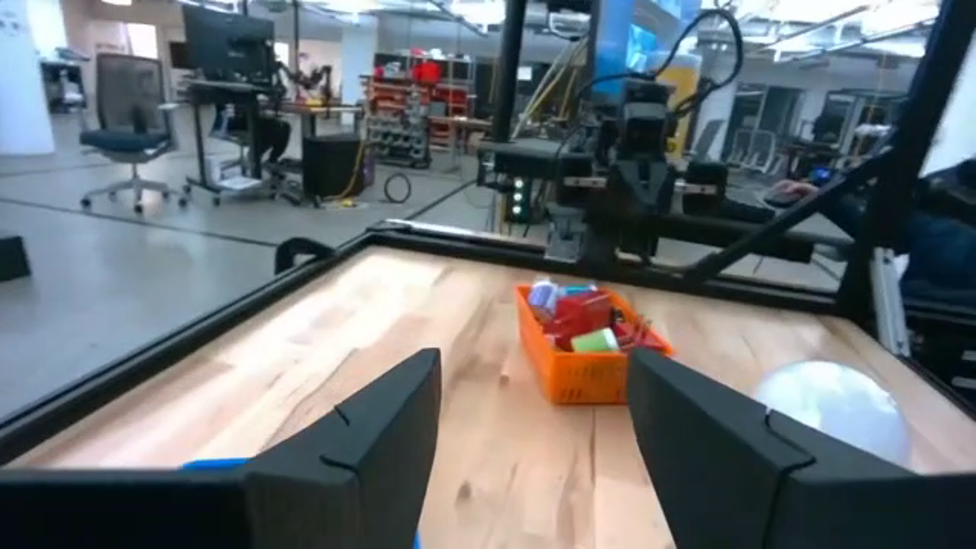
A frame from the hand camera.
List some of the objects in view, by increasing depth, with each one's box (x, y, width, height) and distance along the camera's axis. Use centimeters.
standing desk: [11, 244, 965, 305]; 34.7 cm
orange plastic bin: [515, 285, 124, 119]; 41.1 cm
blue object: [79, 130, 90, 22]; 320.8 cm
gray office chair: [79, 53, 109, 161]; 341.9 cm
black computer monitor: [181, 5, 93, 80]; 352.5 cm
standing desk: [185, 79, 85, 125]; 354.4 cm
gray office chair: [209, 105, 41, 70]; 392.3 cm
standing desk: [278, 101, 85, 38]; 414.9 cm
dumbbell rack: [366, 85, 66, 83]; 477.6 cm

